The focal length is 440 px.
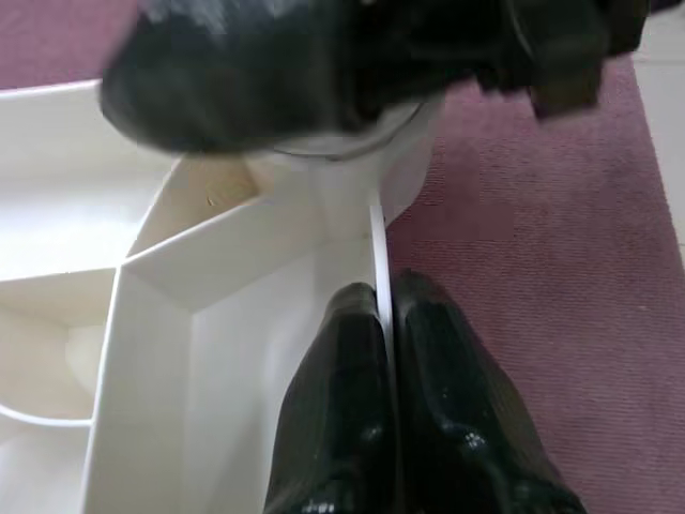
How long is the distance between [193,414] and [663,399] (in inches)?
5.89

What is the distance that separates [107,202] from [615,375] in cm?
20.7

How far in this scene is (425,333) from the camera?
2.68 inches

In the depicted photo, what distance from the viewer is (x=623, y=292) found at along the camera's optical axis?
15.6 cm

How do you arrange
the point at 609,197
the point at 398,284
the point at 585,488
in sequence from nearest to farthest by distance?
1. the point at 398,284
2. the point at 585,488
3. the point at 609,197

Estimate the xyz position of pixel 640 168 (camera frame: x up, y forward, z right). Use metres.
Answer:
(0.037, 0.181, 0.122)

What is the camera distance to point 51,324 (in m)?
0.173

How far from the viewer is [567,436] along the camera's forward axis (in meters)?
0.134

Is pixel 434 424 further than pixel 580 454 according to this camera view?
No

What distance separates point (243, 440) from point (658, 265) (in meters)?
0.158

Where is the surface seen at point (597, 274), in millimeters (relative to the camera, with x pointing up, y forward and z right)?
(-7, 161, 92)

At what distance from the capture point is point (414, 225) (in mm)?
176

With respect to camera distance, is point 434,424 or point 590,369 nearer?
point 434,424

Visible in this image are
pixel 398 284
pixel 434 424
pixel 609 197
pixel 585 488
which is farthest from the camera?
pixel 609 197

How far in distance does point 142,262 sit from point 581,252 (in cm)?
15.5

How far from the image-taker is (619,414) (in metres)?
0.138

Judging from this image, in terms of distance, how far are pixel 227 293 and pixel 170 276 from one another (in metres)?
0.022

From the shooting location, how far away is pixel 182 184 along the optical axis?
14.7 cm

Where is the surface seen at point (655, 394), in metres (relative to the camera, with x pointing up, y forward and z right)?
(-0.044, 0.140, 0.099)

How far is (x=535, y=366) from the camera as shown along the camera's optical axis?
5.75 inches

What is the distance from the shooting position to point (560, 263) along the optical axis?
0.538 feet

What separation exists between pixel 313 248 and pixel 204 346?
0.050 m
